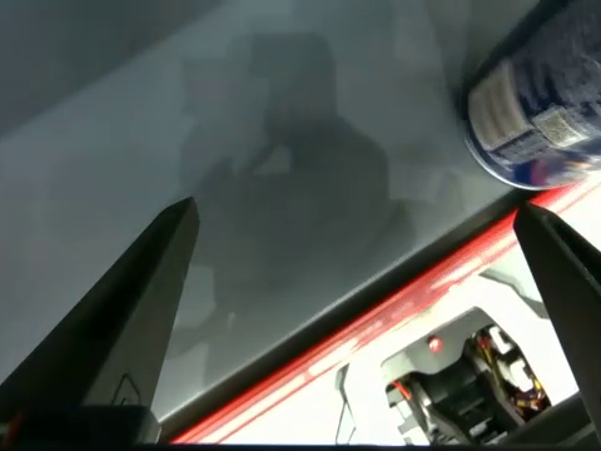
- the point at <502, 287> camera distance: 88.9 cm
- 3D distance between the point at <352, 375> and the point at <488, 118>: 80.7 cm
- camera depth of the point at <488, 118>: 15.3 cm
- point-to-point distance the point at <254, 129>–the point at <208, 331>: 9.1 cm
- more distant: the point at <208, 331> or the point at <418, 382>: the point at <418, 382>
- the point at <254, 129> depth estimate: 18.6 cm
